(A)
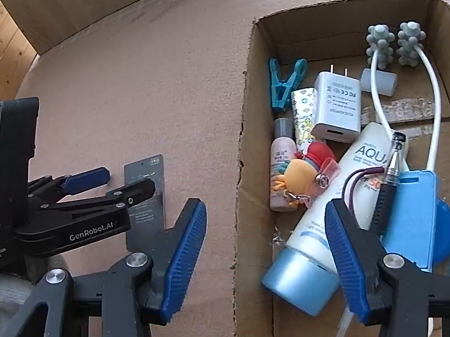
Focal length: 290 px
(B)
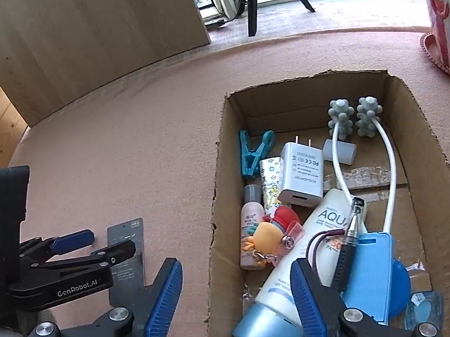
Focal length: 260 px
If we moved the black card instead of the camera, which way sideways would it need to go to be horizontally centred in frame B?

right

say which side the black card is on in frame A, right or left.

left

